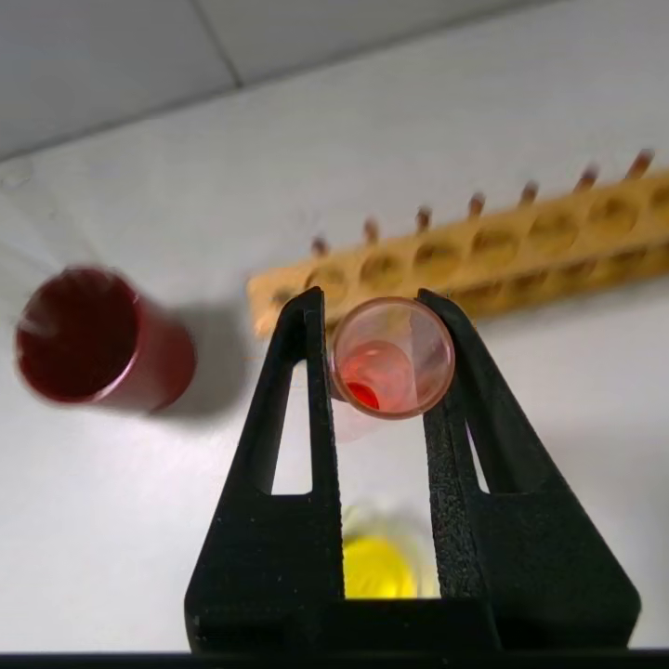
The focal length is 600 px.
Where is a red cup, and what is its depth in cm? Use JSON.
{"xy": [107, 351], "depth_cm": 39.9}
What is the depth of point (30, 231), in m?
0.482
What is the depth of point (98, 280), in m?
0.352
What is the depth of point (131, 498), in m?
0.406
